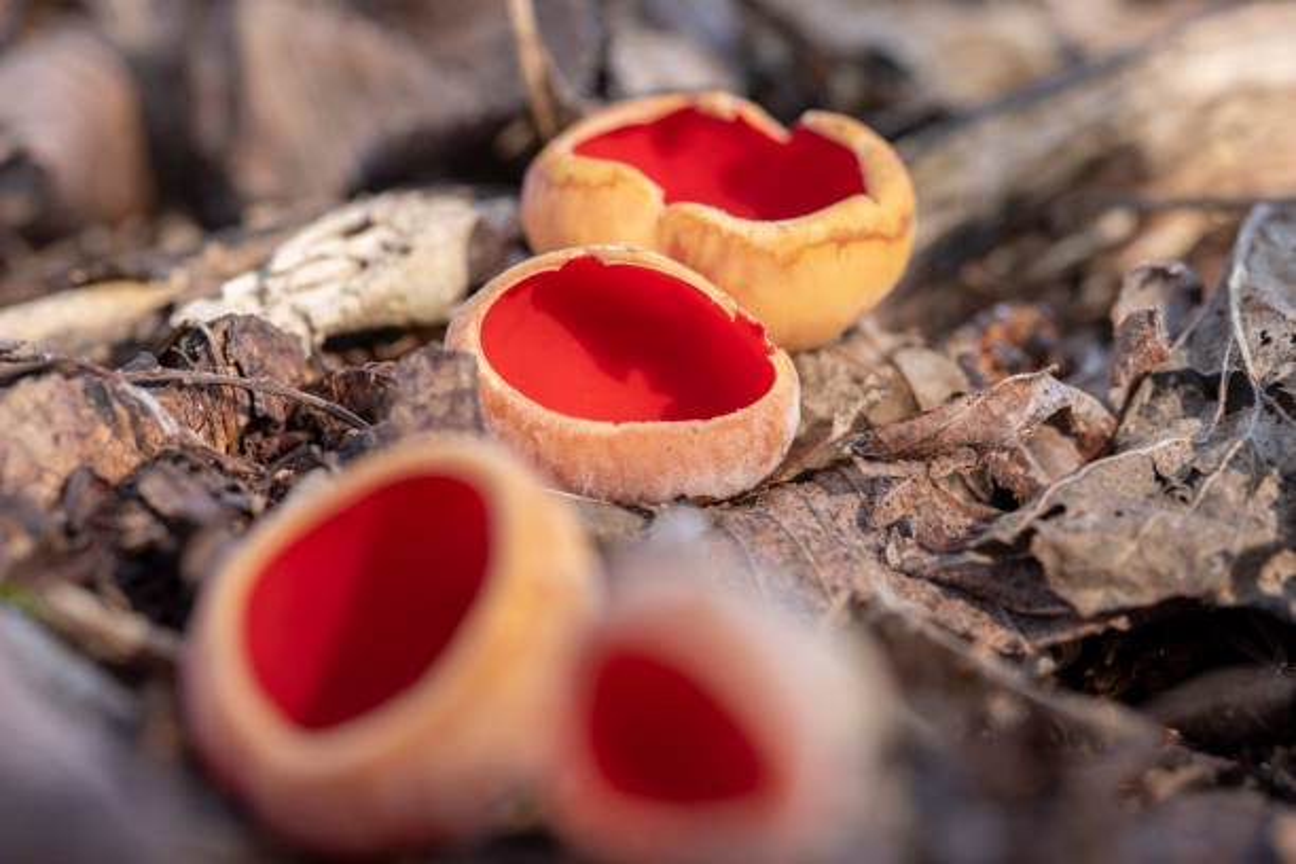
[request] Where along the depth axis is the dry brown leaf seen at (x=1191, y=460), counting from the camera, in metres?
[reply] 0.129 metres from the camera.
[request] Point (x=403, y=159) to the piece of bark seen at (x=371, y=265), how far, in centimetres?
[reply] Best guess: 5.6 centimetres.
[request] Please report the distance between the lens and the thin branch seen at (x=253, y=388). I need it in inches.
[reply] I'd estimate 4.7 inches.
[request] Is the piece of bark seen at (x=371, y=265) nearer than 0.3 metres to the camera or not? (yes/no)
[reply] Yes
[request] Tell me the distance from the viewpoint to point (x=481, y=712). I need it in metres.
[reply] It's 0.083 metres away.
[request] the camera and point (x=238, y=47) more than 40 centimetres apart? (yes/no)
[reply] No
